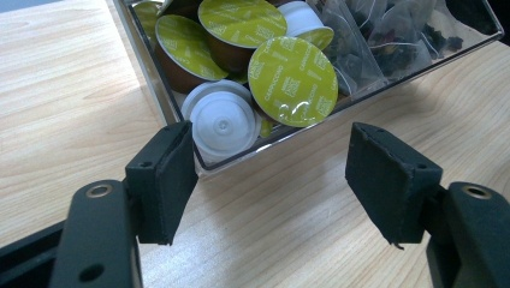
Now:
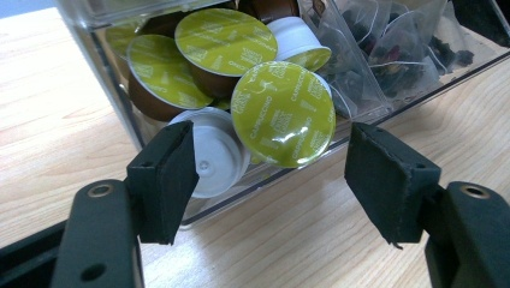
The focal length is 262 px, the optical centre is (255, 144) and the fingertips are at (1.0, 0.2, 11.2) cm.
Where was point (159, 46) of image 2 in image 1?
[181, 25]
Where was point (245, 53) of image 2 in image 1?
[259, 29]
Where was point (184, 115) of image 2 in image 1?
[202, 87]
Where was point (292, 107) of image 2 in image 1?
[300, 75]
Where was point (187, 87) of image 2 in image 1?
[206, 61]
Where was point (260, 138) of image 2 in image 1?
[273, 100]
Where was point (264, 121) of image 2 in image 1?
[276, 86]
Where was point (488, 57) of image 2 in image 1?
[476, 41]
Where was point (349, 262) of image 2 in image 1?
[349, 223]
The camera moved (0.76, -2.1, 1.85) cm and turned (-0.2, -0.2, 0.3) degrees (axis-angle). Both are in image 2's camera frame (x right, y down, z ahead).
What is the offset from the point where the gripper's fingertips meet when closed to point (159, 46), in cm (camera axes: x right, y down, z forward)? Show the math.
Match in image 1: (181, 25)
Lens distortion: small
Corrected for the turn = (181, 25) rotated by (0.2, 0.2, -0.3) degrees = (181, 24)
Shift in x = 181 - 159 = 22 px
Pixels from centre = 181 - 255 = -74 px
Depth = (focal length * move right - pixels from centre * move ahead) / shift = (262 * 0.76 - (-74) * 1.85) / 22 = (199.12 - (-136.9)) / 22 = 336.02 / 22 = 15.3 cm
Right of the camera = (x - centre x) * depth / focal length = (159 - 255) * 15.3 / 262 = -5.6 cm
Down from the camera = (y - centre y) * depth / focal length = (46 - 144) * 15.3 / 262 = -5.7 cm
From the fingertips = (right, down, depth) - fingertips = (-5.6, -5.7, 15.3) - (1.0, 0.2, 11.2) = (-6.6, -5.9, 4.1) cm
Between the fingers? no
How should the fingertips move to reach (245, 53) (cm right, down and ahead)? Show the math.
Match in image 1: (259, 29)
Lens distortion: small
Corrected for the turn = (259, 29) rotated by (0.2, 0.2, -0.3) degrees = (259, 28)
Shift in y = 28 - 53 = -25 px
Pixels from centre = 28 - 144 = -116 px
Depth = (focal length * move down - pixels from centre * move ahead) / shift = (262 * (-2.1) - (-116) * 1.85) / (-25) = (-550.2 - (-214.6)) / (-25) = -335.6 / (-25) = 13.4 cm
Right of the camera = (x - centre x) * depth / focal length = (245 - 255) * 13.4 / 262 = -0.5 cm
Down from the camera = (y - centre y) * depth / focal length = (53 - 144) * 13.4 / 262 = -4.7 cm
From the fingertips = (right, down, depth) - fingertips = (-0.5, -4.7, 13.4) - (1.0, 0.2, 11.2) = (-1.5, -4.9, 2.2) cm
Between the fingers? no
